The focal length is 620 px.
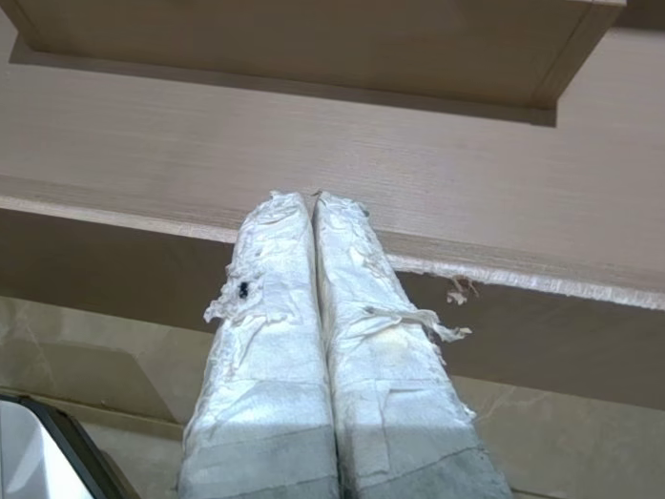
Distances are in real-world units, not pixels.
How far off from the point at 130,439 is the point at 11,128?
328 mm

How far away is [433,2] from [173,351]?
42.5cm

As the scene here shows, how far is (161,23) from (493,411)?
0.469 meters

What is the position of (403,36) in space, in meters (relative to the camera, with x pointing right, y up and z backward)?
(0.043, 0.136, -0.400)

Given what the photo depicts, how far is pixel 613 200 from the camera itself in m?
0.445

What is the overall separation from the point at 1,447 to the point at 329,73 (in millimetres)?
339

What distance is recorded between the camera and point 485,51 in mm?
406

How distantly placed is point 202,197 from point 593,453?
0.449m

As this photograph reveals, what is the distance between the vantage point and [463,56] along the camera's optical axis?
0.413 metres

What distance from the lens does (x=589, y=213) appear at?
441 millimetres

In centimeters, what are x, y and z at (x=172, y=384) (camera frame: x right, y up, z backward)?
(-16.6, -13.8, -61.6)

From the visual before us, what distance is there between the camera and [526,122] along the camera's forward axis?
459 mm

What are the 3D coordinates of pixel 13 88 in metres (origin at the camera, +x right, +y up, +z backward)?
(-0.250, 0.126, -0.453)

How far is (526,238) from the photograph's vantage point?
43.4 cm

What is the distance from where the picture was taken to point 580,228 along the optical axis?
43.8cm

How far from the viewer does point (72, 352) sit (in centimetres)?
62.2

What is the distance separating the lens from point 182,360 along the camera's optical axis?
2.044 ft

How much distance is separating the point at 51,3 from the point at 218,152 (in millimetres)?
154
